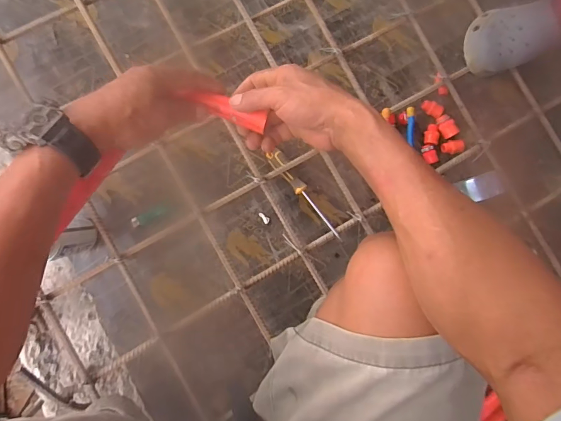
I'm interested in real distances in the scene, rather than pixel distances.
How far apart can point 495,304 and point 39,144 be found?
0.36 metres

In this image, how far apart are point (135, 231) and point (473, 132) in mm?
723

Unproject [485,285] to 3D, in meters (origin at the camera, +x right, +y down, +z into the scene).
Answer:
(0.147, 0.052, 0.280)

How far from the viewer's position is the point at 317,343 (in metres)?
0.40

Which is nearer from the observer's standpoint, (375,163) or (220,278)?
(375,163)

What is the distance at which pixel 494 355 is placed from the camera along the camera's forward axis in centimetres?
28.1

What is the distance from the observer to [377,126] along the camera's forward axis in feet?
1.12

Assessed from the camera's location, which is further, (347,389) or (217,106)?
(217,106)

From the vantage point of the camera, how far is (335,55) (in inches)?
28.52

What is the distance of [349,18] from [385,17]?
8.0cm

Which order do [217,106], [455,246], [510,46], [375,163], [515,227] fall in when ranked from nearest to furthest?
[455,246] < [375,163] < [217,106] < [510,46] < [515,227]

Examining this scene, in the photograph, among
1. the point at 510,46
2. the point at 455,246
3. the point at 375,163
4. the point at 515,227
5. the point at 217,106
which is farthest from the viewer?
the point at 515,227

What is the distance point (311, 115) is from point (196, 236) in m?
0.48

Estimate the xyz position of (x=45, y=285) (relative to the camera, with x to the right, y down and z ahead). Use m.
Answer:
(-0.435, 0.135, 0.724)

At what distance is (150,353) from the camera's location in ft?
2.46

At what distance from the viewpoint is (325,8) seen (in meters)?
0.78

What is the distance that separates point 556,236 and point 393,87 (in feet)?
1.64

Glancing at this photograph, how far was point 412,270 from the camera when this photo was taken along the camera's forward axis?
1.040ft

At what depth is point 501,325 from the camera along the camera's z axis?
276 mm

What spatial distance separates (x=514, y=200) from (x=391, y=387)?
1.948 feet

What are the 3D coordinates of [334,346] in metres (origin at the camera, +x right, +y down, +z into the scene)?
(0.051, 0.128, 0.379)

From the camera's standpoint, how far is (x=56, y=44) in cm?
73.7

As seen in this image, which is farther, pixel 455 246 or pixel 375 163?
pixel 375 163
